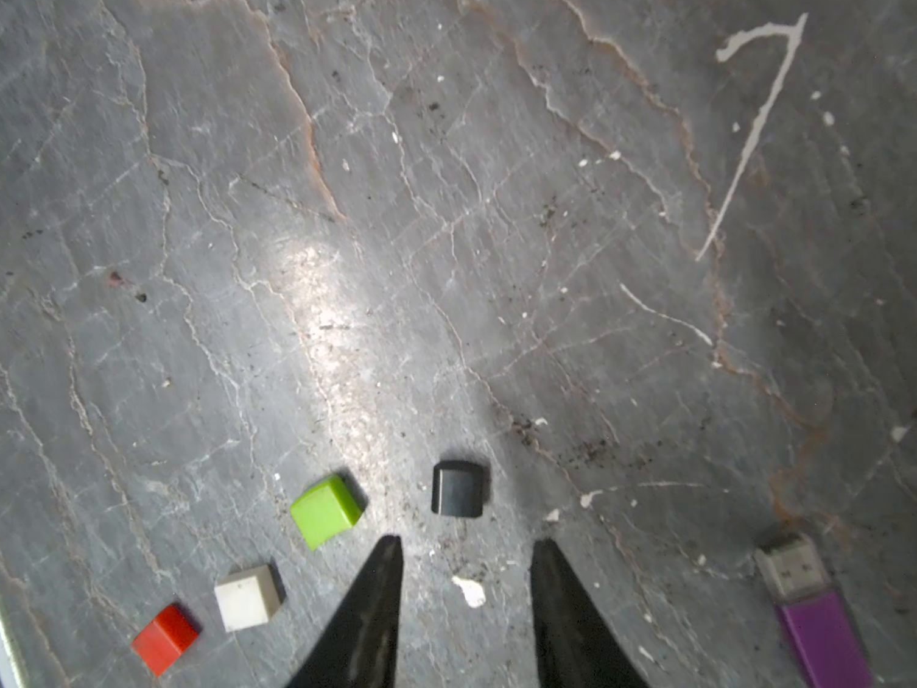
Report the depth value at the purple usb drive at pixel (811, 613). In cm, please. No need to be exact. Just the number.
12
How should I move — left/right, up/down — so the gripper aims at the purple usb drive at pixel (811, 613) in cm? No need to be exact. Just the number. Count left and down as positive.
[-10, 4]
